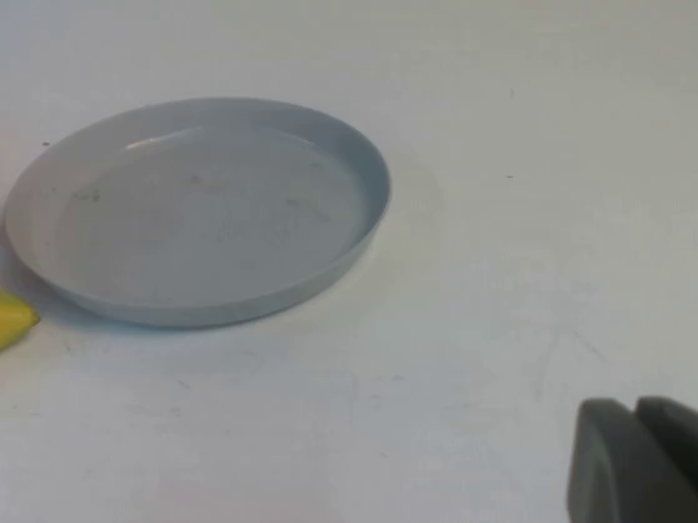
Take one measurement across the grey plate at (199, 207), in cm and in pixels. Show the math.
Actual size ≈ 18.2 cm
Edges: (5, 233), (389, 194)
Apparent size = sqrt((389 - 5)^2 + (233 - 194)^2) = 386 px
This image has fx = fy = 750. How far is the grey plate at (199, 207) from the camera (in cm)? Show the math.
Distance = focal length * actual size / apparent size = 750 * 18.2 / 386 = 35.4 cm
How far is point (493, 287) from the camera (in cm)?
33.9
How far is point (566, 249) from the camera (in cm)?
36.0
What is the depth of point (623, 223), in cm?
37.5
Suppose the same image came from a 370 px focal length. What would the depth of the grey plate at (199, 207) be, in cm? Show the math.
Distance = focal length * actual size / apparent size = 370 * 18.2 / 386 = 17.4 cm
